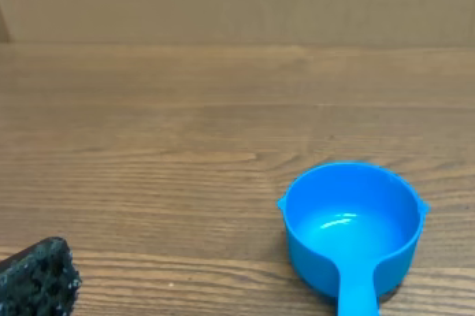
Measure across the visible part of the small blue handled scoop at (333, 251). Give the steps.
True size ≈ 7.2 cm
Opposite edges: (288, 239), (406, 272)
Size in the image = sqrt((406 - 288)^2 + (272 - 239)^2) = 123 px
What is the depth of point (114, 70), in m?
0.56
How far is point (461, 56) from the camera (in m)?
0.57
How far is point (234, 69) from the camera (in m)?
0.56
